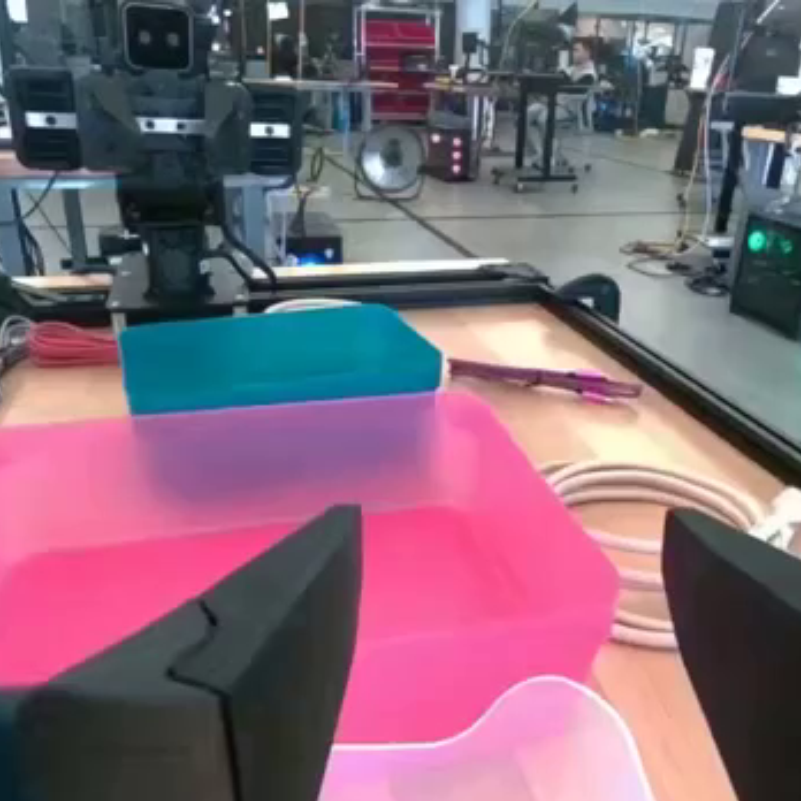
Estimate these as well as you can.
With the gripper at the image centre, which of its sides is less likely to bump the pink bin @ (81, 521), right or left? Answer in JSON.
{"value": "right"}
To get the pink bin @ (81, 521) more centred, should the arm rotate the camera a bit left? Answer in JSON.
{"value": "yes"}
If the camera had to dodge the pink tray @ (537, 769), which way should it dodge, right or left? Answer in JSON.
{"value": "left"}
